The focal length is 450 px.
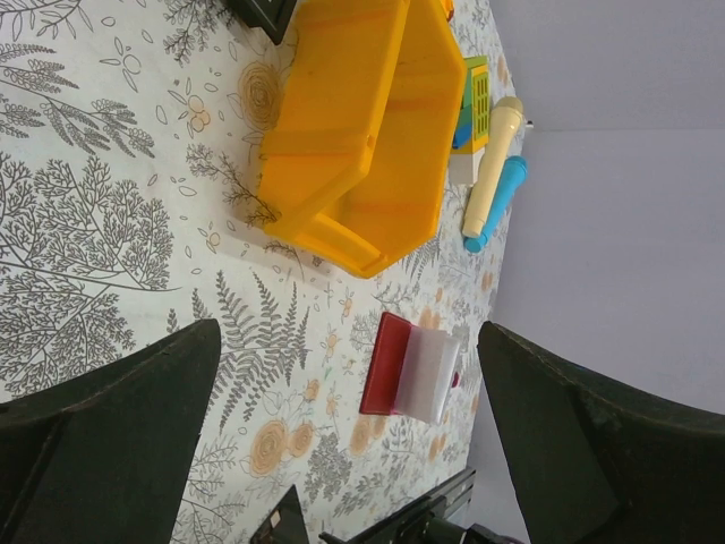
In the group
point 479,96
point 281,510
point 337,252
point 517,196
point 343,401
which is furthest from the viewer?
point 517,196

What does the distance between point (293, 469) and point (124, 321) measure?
20.0 cm

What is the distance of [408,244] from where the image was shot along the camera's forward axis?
32.9 cm

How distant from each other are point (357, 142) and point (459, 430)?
66.4cm

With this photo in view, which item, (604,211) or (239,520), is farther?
(604,211)

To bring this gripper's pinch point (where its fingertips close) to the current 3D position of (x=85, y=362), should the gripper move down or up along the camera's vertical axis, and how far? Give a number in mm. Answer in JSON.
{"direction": "down", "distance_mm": 20}

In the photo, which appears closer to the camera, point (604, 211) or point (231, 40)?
point (231, 40)

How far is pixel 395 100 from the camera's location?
0.36m

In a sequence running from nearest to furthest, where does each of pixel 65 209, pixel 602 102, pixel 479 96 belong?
pixel 65 209 < pixel 479 96 < pixel 602 102

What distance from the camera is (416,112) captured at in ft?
1.15

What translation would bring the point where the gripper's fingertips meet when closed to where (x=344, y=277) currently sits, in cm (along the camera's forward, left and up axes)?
(23.1, 0.6, 1.7)

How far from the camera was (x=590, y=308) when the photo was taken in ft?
2.80

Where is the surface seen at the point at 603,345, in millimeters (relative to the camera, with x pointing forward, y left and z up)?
(829, -469, -131)

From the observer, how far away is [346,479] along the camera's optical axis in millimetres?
427

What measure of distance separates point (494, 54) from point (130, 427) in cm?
74.2

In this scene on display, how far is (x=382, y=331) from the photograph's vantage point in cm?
44.9

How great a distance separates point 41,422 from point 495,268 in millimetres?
855

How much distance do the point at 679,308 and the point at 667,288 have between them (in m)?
0.04

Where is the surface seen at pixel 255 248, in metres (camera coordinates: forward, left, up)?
(0.282, 0.063, 0.017)

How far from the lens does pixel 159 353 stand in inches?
4.25

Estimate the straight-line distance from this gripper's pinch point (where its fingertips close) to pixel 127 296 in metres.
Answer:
0.12

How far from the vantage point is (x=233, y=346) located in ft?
0.91

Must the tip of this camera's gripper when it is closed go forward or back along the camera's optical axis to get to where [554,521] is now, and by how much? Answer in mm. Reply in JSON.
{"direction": "back", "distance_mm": 55}

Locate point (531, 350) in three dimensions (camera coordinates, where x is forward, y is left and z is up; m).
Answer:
(0.111, -0.044, -0.019)

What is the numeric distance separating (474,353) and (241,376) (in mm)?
589

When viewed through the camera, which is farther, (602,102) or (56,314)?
(602,102)

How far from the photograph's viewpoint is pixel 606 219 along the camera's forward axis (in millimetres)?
878
